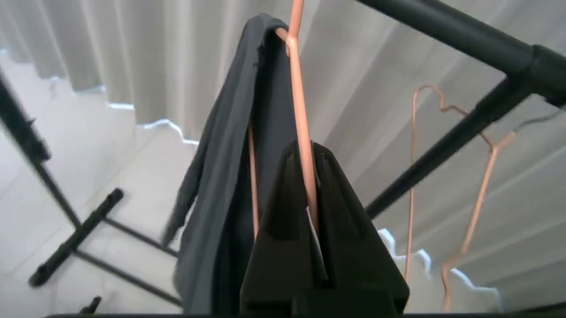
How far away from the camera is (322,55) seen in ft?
2.877

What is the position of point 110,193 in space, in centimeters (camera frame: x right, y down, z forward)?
(-68.0, 13.0, 113.8)

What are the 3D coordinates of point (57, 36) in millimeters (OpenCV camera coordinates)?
(-926, -518, 1172)

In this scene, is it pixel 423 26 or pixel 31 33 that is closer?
pixel 423 26

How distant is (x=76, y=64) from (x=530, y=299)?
2295mm

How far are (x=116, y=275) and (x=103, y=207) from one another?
0.880 feet

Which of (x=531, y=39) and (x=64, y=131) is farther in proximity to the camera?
(x=64, y=131)

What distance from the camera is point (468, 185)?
39.41 inches

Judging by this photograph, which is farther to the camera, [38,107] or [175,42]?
[38,107]

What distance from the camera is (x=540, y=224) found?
0.996m

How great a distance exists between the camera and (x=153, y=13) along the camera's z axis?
3.261 feet

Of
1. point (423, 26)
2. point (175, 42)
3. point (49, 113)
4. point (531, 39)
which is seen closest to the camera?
point (423, 26)

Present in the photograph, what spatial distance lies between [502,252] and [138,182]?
5.098ft

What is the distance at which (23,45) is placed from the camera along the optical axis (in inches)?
49.42

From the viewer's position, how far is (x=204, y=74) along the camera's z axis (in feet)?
3.640

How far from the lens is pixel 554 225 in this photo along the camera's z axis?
3.217ft

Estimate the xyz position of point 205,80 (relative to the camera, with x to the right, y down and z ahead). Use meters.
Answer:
(-0.297, -0.317, 1.131)

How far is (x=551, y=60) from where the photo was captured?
216 millimetres

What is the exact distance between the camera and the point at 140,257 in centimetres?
104.8

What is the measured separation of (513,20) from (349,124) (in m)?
0.503

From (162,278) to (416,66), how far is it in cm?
109.0

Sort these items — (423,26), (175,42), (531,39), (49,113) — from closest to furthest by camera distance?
(423,26), (531,39), (175,42), (49,113)

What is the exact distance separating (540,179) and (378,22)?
0.715m
